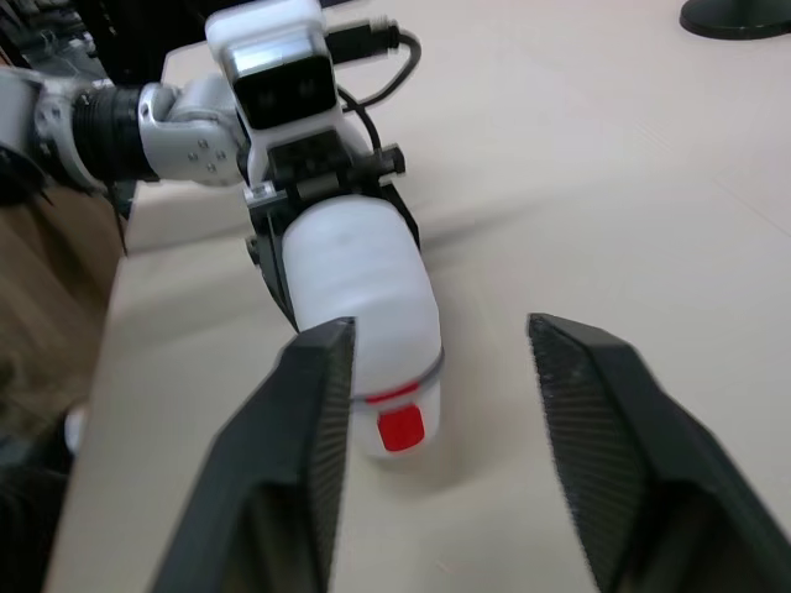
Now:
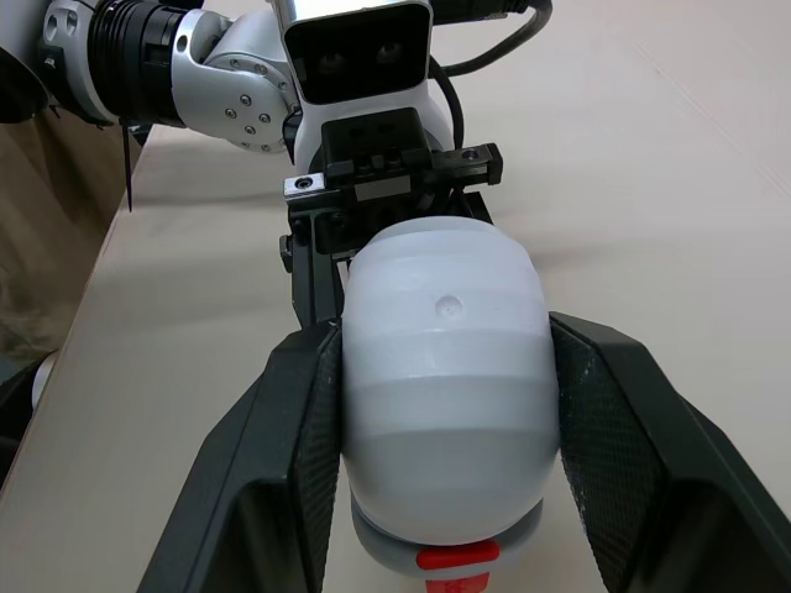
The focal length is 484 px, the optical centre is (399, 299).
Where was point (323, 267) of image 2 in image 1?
[276, 251]
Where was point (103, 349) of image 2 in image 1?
[123, 368]
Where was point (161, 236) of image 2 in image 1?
[156, 275]
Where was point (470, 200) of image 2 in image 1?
[379, 187]
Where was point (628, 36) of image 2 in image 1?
[520, 44]
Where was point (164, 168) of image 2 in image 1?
[150, 223]
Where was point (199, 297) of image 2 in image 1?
[195, 314]
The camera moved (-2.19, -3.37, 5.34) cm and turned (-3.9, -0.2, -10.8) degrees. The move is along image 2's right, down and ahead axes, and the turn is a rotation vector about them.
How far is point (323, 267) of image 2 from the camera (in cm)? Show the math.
Match in image 1: (276, 251)
Lens distortion: small
With the camera's turn undone = (276, 251) rotated by (3.9, 0.2, 10.8) degrees = (291, 195)
Shift in y = 195 - 267 = -72 px
Pixels from centre = 195 - 299 = -104 px
Depth = (focal length · move down - pixels from centre · move ahead) / shift = (484 · (-3.37) - (-104) · 5.34) / (-72) = (-1631.08 - (-555.36)) / (-72) = -1075.72 / (-72) = 14.9 cm
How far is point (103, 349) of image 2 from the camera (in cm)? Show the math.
Match in image 1: (123, 368)
Lens distortion: small
With the camera's turn undone = (123, 368) rotated by (3.9, 0.2, 10.8) degrees = (121, 282)
Shift in y = 282 - 349 = -67 px
Pixels from centre = 282 - 299 = -17 px
Depth = (focal length · move down - pixels from centre · move ahead) / shift = (484 · (-3.37) - (-17) · 5.34) / (-67) = (-1631.08 - (-90.78)) / (-67) = -1540.3 / (-67) = 23.0 cm
